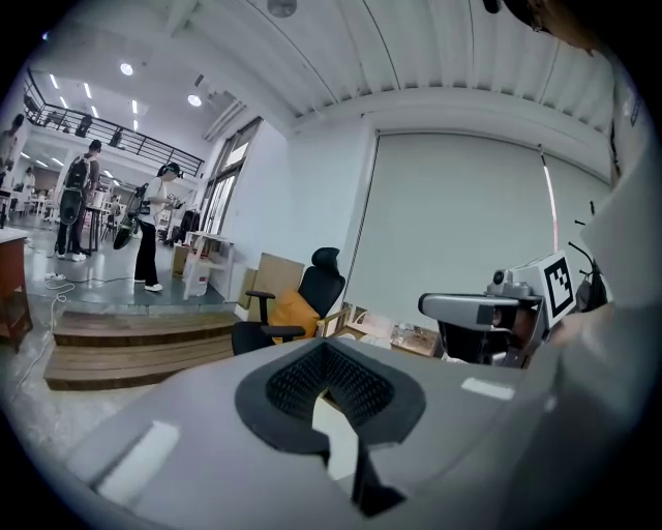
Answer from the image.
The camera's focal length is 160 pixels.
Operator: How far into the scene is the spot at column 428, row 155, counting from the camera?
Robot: ~1.146 meters.
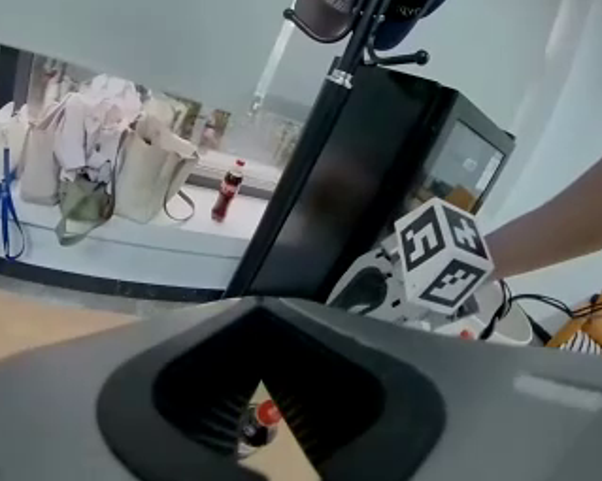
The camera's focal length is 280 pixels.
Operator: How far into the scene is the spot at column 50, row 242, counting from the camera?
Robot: ~0.720 meters.
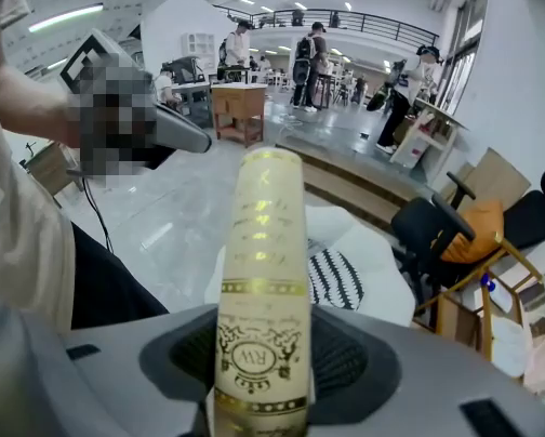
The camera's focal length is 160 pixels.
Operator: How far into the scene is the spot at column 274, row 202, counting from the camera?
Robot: ~0.099 meters.
